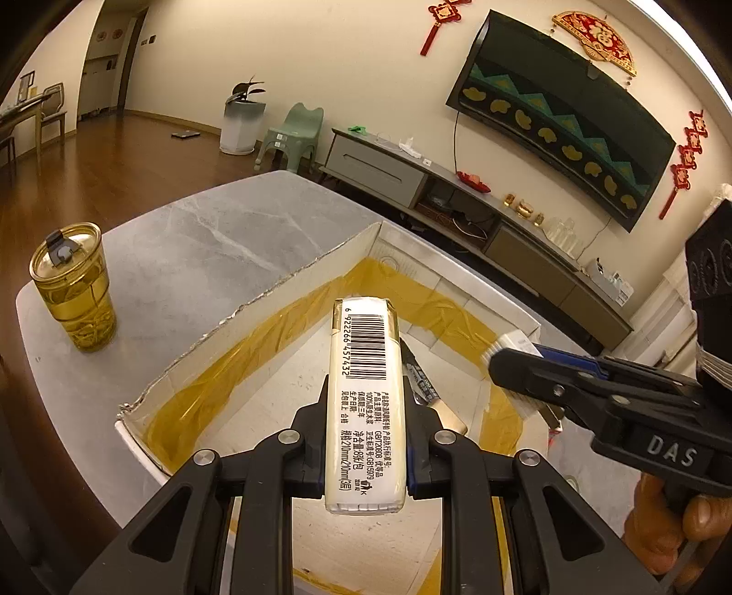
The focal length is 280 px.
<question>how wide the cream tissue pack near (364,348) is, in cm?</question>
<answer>approx. 2.3 centimetres</answer>
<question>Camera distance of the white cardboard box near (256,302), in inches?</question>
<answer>approx. 6.3 inches</answer>
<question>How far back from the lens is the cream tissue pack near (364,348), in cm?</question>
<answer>approx. 9.0 centimetres</answer>
